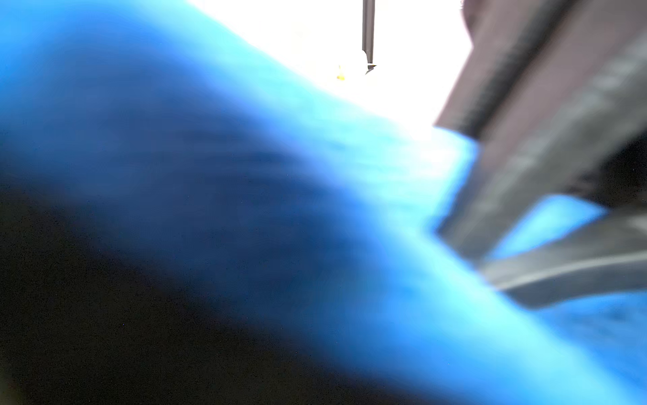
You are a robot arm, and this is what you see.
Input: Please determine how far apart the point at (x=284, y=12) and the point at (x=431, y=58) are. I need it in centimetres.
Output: 39 centimetres
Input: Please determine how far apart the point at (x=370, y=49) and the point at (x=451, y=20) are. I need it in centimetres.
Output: 29 centimetres
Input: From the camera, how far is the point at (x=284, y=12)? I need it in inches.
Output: 21 inches
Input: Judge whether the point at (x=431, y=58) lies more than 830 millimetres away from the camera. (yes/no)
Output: No
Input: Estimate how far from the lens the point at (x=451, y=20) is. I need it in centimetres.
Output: 56 centimetres
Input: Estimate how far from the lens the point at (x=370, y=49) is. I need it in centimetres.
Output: 80 centimetres
